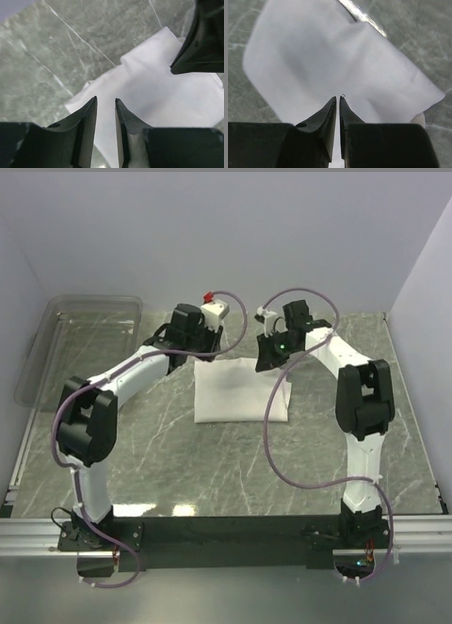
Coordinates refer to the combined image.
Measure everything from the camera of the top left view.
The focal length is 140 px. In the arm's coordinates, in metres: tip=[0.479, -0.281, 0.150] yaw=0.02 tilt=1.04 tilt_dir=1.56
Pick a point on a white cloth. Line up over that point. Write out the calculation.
White cloth: pixel (157, 91)
Where the gripper would land: (105, 103)
Error right in the picture ≈ 0.102 m
Error up in the picture ≈ 0.025 m
Picture right, in the arm's axes = (cos(yaw), sin(yaw)) = (cos(0.02), sin(0.02)) = (1.000, 0.020)
Picture up, in the arm's axes = (-sin(yaw), cos(yaw)) = (-0.020, 1.000)
Move = error right × picture right + error up × picture up = 0.102 × (1.000, 0.020) + 0.025 × (-0.020, 1.000) = (0.101, 0.027) m
New position = tip + move = (0.479, -0.281) + (0.101, 0.027) = (0.580, -0.254) m
Length of the move = √(0.101² + 0.027²) = 0.105 m
Lined up before moving (within 0.02 m)? 0.105 ≥ 0.02, so no
